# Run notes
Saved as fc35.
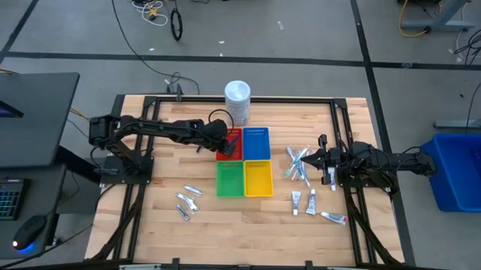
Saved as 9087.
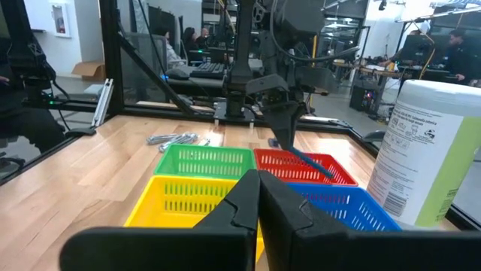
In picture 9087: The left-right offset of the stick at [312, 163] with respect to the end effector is 117 mm right.
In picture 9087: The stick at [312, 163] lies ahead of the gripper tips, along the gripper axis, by 284 mm.
